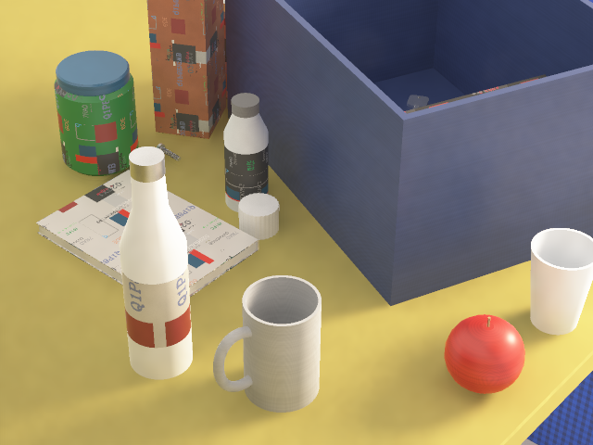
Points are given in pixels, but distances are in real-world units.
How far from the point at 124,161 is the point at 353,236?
30.5cm

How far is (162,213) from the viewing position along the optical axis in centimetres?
108.9

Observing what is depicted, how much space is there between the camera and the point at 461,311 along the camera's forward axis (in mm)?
1263

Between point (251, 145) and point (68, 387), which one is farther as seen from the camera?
point (251, 145)

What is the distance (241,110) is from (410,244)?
0.239m

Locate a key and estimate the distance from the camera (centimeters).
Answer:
[417, 101], 157.9 centimeters

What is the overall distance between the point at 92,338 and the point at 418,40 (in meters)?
0.633

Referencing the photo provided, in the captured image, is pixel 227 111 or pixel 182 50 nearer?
pixel 182 50

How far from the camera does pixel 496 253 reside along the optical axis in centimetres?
130.0

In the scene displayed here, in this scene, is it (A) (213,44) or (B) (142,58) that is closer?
(A) (213,44)

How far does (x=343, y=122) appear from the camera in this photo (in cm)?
125.6

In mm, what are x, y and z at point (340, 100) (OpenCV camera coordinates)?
(44, -121, 1248)

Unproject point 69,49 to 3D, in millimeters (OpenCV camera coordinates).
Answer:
(-304, -232, 1691)

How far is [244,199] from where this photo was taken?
1.362 m

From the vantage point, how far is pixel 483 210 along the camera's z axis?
1254 mm

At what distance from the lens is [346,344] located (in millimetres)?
1222

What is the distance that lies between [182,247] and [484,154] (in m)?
0.310

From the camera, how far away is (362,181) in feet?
4.103
